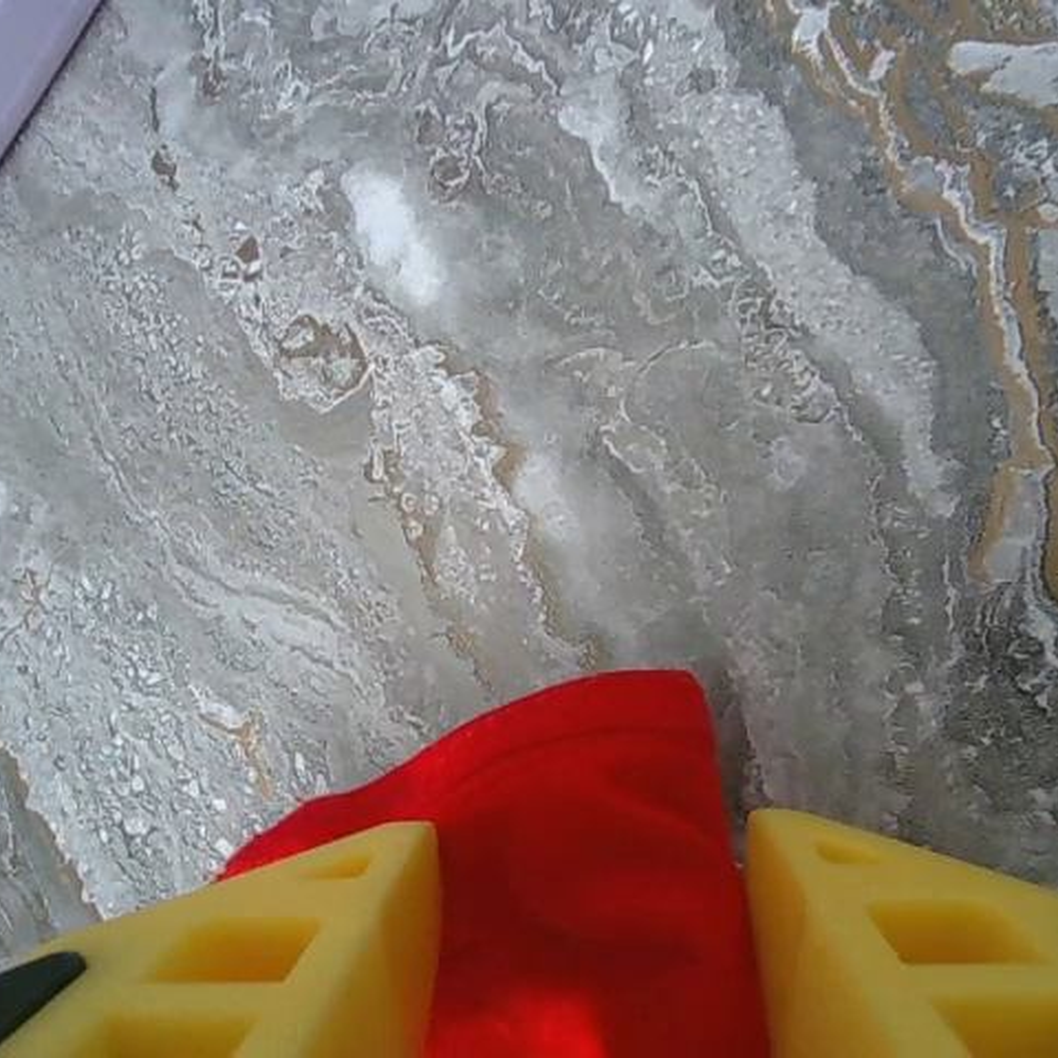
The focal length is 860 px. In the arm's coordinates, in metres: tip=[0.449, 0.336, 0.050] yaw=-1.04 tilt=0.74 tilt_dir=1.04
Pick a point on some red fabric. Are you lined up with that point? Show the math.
Red fabric: at (596, 931)
Going straight down, the gripper lands at: (592, 855)
Offset right in the picture ≈ 0.000 m
Offset up in the picture ≈ -0.007 m
Picture right, in the arm's axes = (cos(yaw), sin(yaw)) = (cos(-1.04), sin(-1.04)) = (0.506, -0.862)
Picture up, in the arm's axes = (-sin(yaw), cos(yaw)) = (0.862, 0.506)
Move = offset right × picture right + offset up × picture up = 0.000 × (0.506, -0.862) + (-0.007) × (0.862, 0.506) = (-0.006, -0.004) m
New position = tip + move = (0.449, 0.336) + (-0.006, -0.004) = (0.443, 0.332) m
Length of the move = √((-0.006)² + (-0.004)²) = 0.007 m
Lined up (within 0.02 m)? 0.007 < 0.02, so yes
